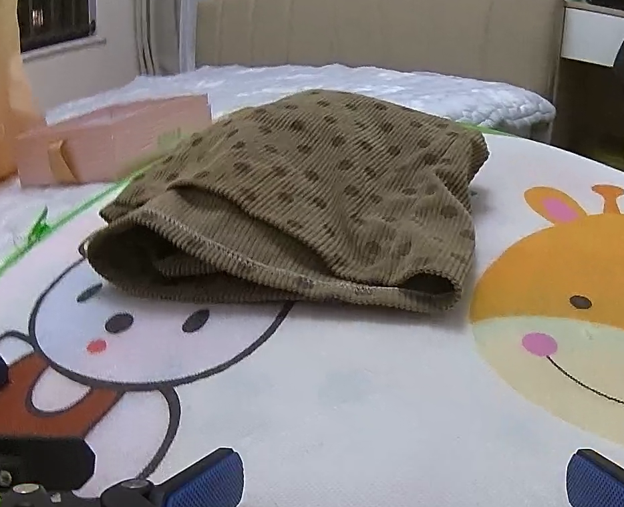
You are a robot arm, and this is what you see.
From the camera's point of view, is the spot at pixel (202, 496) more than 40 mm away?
yep

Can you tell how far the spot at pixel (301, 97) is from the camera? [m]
roughly 0.385 m

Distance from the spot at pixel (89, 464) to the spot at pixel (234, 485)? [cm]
roughly 6.3 cm

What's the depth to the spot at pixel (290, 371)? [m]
roughly 0.225 m

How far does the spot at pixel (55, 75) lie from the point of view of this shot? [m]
roughly 2.252 m

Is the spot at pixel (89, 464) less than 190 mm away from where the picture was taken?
yep

